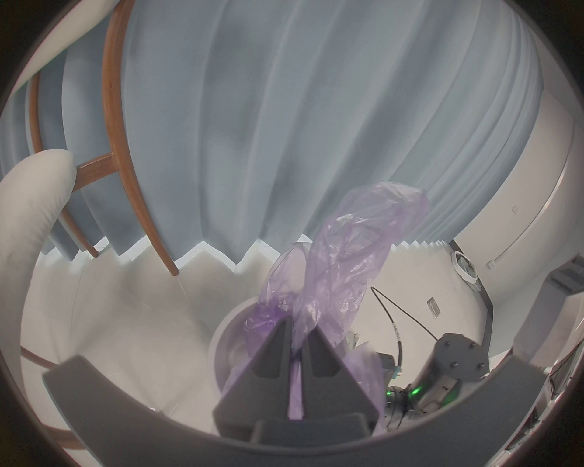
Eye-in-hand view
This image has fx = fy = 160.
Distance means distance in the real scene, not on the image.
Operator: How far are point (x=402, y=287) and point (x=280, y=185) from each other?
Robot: roughly 79.5 centimeters
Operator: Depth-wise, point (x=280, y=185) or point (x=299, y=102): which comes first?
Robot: Point (x=299, y=102) is the nearer one.
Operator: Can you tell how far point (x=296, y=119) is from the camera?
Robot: The camera is 27.5 centimeters from point (x=296, y=119).
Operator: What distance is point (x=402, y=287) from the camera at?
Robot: Its depth is about 69.9 centimeters.
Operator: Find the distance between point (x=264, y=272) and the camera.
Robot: It's 54.0 centimeters away.
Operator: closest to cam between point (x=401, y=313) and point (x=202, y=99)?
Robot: Pretty sure it's point (x=202, y=99).
